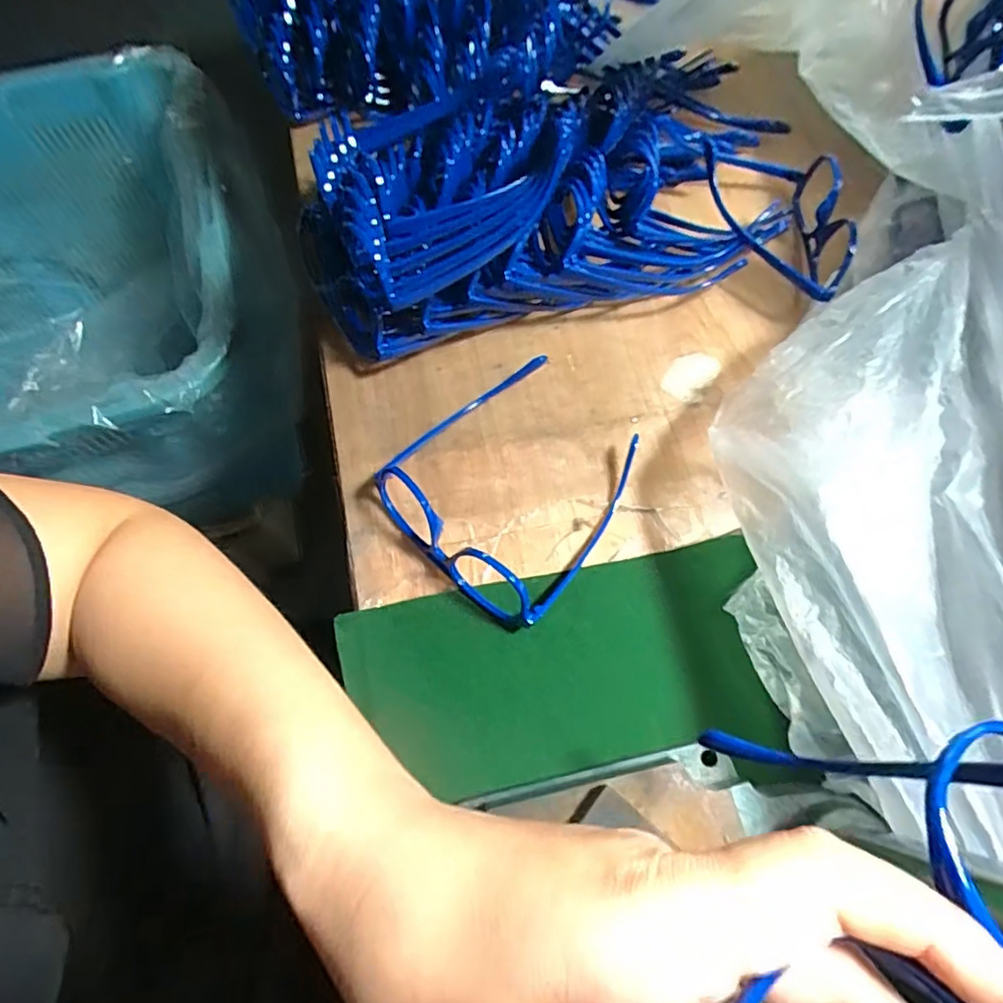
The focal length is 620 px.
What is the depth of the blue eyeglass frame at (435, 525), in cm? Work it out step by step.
Endpoints: (637, 432), (483, 613)
Real size: about 13.8 cm
Size in the image = sqrt((637 - 483)^2 + (613 - 432)^2) = 238 px
Depth = focal length * real size / size in the image = 620 * 13.8 / 238 = 35.9 cm
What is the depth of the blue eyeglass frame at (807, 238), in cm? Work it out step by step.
Endpoints: (822, 155), (821, 301)
Real size: about 9.7 cm
Size in the image = sqrt((822 - 821)^2 + (301 - 155)^2) = 146 px
Depth = focal length * real size / size in the image = 620 * 9.7 / 146 = 41.2 cm
